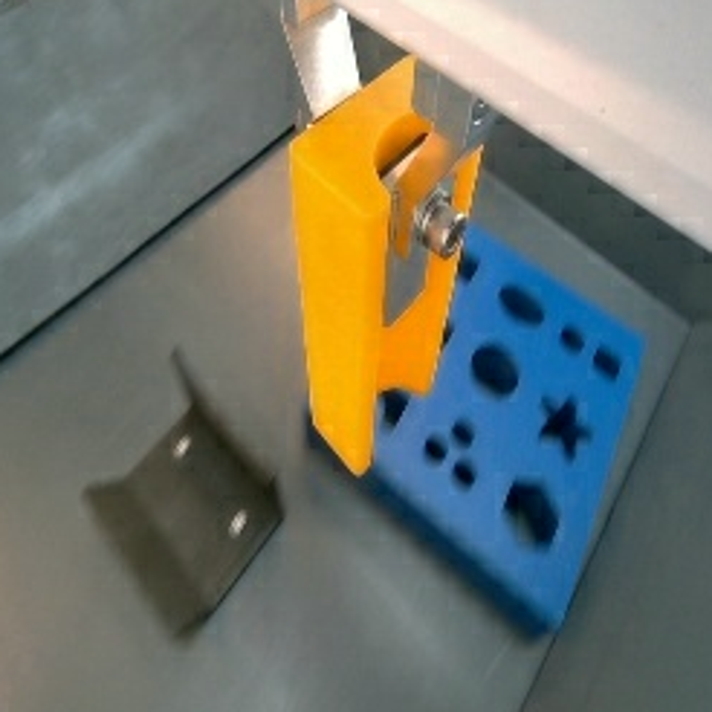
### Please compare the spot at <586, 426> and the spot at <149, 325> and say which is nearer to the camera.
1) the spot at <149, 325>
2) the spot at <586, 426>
2

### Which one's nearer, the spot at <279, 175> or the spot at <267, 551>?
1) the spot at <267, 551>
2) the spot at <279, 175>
1

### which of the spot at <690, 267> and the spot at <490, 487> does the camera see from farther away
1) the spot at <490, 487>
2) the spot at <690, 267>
2

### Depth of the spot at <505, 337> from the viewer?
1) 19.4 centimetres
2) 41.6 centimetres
2

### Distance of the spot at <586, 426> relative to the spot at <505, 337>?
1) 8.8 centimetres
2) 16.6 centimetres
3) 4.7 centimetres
1

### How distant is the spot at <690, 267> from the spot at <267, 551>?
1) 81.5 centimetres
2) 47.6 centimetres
2

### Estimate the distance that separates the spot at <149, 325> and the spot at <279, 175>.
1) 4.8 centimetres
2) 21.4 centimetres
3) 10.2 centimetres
2

